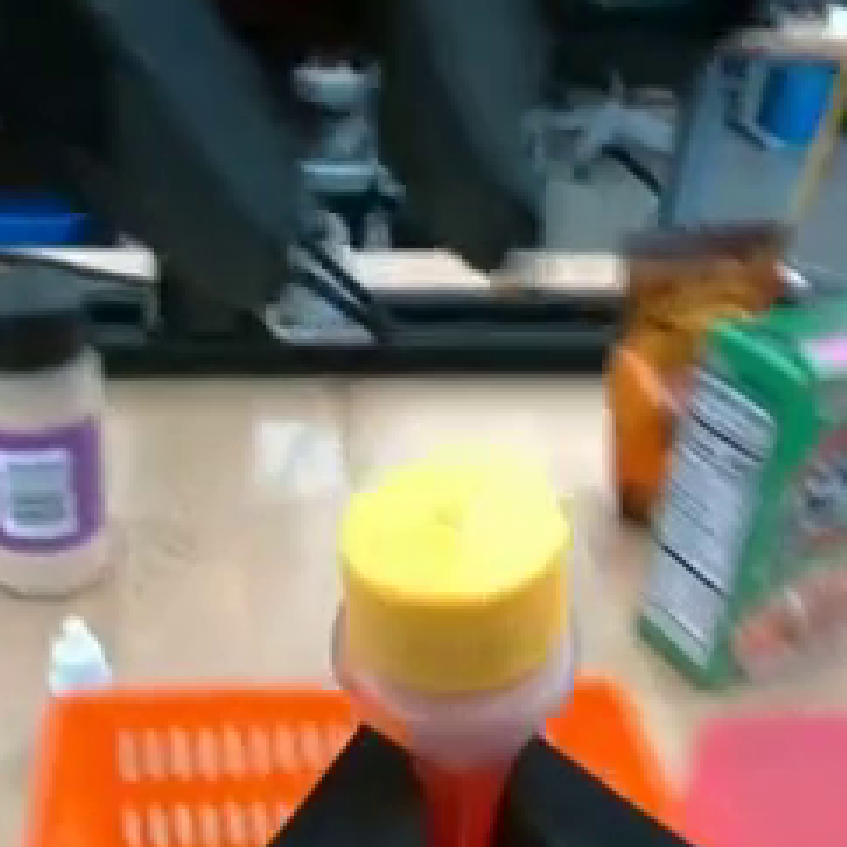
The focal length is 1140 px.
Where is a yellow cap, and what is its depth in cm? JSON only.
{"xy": [456, 530], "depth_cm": 8.3}
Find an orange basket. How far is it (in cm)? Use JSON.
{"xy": [176, 771], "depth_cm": 30.6}
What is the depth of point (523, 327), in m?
0.609
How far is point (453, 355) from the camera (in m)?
0.587
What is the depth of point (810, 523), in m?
0.362
